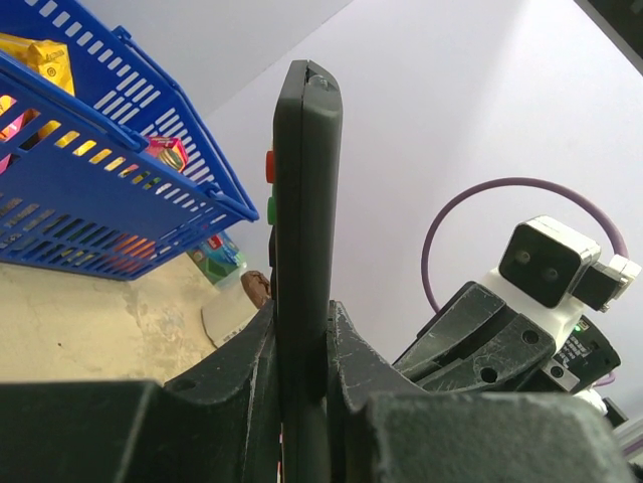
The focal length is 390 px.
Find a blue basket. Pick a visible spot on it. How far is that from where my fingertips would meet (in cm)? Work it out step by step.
Where the fingertips would meet: pixel (306, 309), depth: about 14.8 cm
Blue basket: pixel (81, 215), depth: about 38.5 cm
Ahead = object depth - fingertip depth = 38.5 - 14.8 = 23.7 cm
Right of the fingertips: about -23.6 cm
Down from the fingertips: about -5.3 cm
Straight-line distance = sqrt(ahead^2 + right^2 + down^2) = sqrt(23.7^2 + (-23.6)^2 + (-5.3)^2) = 33.9 cm
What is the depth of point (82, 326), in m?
0.434
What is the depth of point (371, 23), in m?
0.847
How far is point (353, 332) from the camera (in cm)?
10.8
